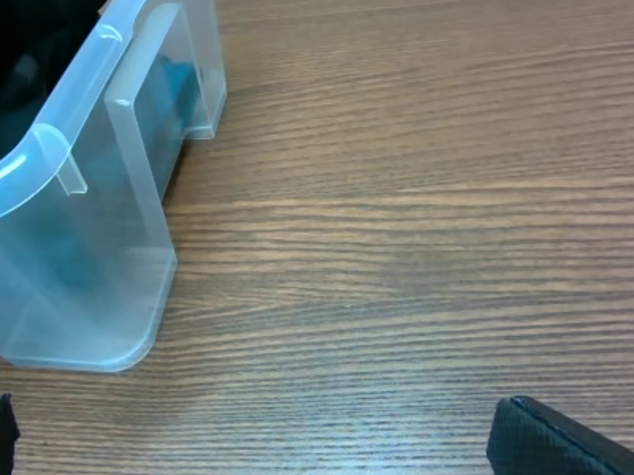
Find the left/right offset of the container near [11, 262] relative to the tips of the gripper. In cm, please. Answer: left by 8.2 centimeters
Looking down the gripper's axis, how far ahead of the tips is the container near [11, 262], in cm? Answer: 8.1 centimeters
